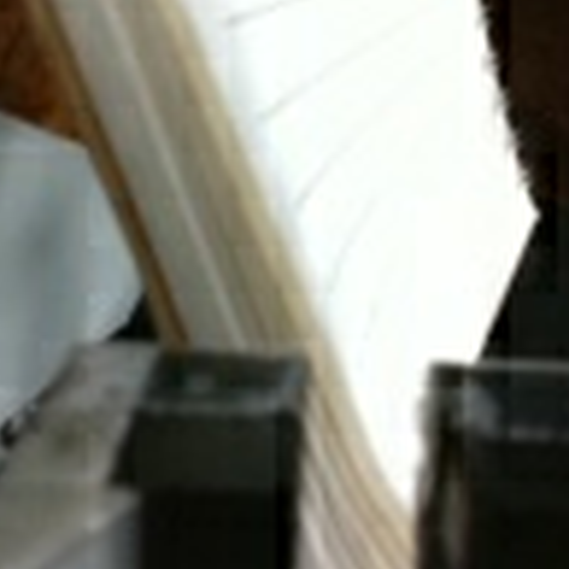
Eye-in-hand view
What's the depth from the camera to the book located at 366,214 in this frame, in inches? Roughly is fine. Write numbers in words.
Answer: four inches
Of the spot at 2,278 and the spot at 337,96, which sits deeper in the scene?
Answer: the spot at 2,278
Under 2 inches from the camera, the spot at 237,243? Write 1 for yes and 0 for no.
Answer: 0
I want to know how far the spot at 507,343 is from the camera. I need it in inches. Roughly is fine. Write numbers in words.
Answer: twenty-six inches
